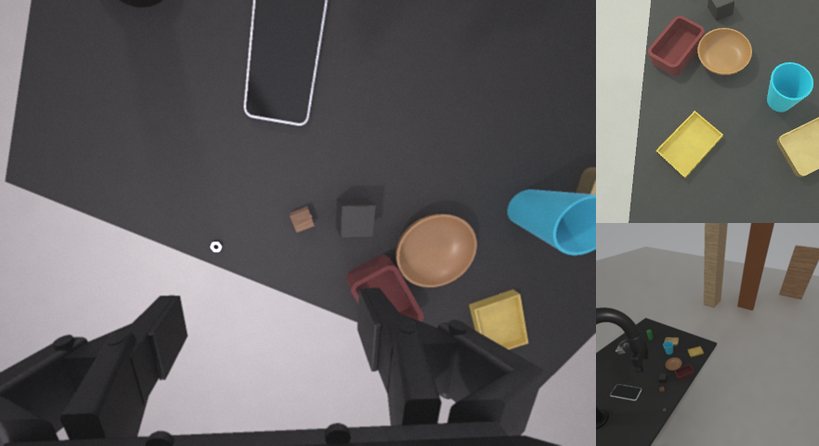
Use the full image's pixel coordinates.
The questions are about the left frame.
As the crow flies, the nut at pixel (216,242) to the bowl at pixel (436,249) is 30.8 centimetres.
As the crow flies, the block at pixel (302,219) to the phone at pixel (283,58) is 18.6 centimetres.
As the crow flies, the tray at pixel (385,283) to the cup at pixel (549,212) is 20.7 centimetres.
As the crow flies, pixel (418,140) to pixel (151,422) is 174.6 centimetres.
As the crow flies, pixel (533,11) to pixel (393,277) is 34.9 centimetres.
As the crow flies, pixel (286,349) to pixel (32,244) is 110.5 centimetres.
